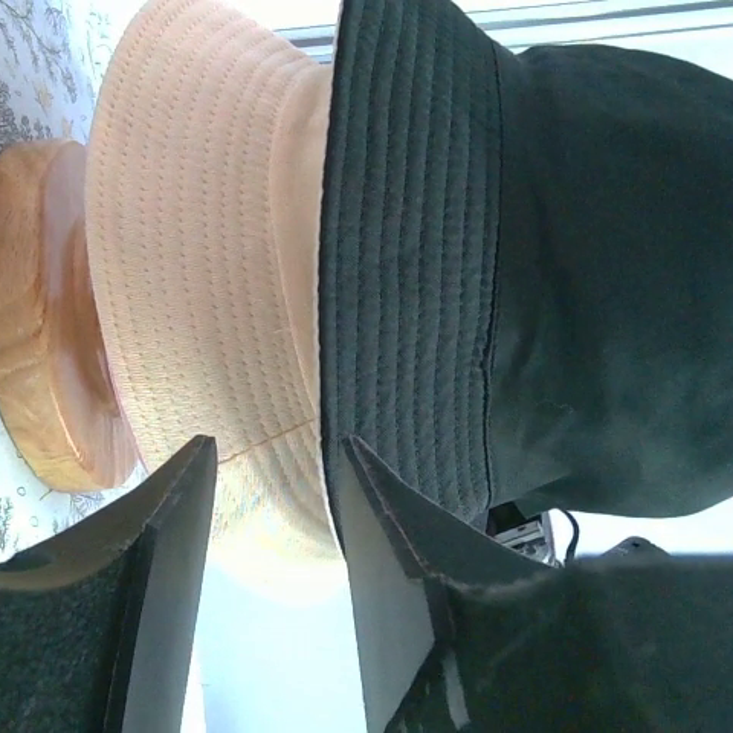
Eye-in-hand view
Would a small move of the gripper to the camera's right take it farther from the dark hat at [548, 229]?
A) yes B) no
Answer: B
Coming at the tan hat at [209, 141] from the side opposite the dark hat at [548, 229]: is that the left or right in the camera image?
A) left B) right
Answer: A
